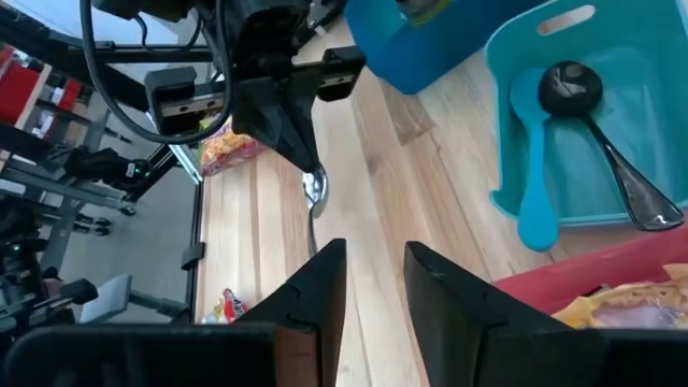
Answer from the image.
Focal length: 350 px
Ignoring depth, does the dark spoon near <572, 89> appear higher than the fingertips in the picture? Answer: Yes.
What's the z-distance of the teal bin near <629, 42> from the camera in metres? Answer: Maybe 0.238 metres.
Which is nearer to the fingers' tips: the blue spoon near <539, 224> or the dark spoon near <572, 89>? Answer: Looks like the blue spoon.
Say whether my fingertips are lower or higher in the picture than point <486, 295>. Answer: The fingertips are higher in the picture.
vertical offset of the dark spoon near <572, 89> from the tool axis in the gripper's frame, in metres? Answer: For the arm to point straight at the dark spoon near <572, 89>, its up/down shift in the gripper's own frame is 0.040 metres up.
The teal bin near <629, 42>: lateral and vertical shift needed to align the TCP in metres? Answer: Needs 0.185 metres right and 0.070 metres up to point at the teal bin near <629, 42>.
